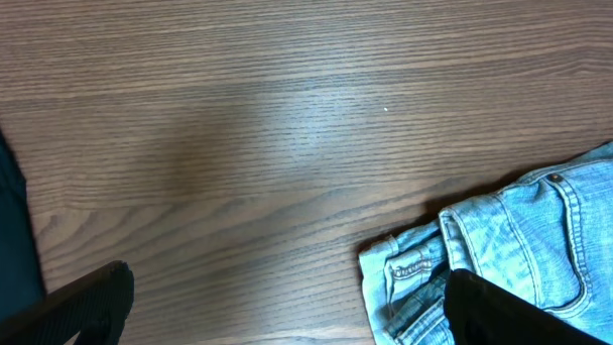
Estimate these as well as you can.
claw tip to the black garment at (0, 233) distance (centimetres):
27
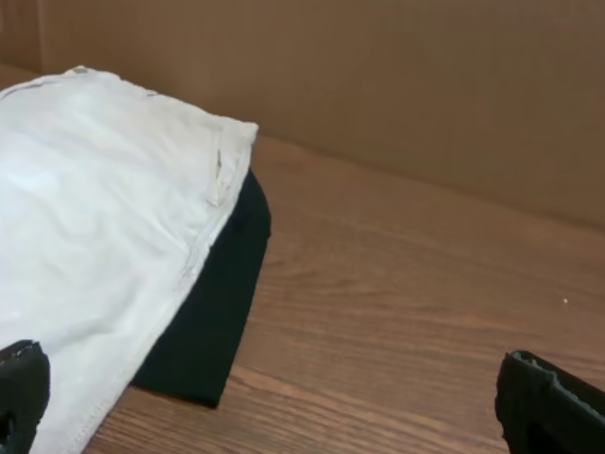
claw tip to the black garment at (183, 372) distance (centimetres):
21
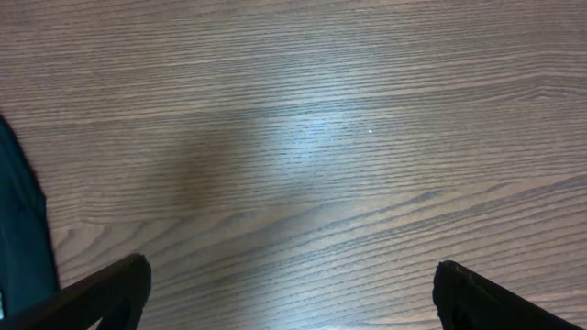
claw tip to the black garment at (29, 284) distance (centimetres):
28
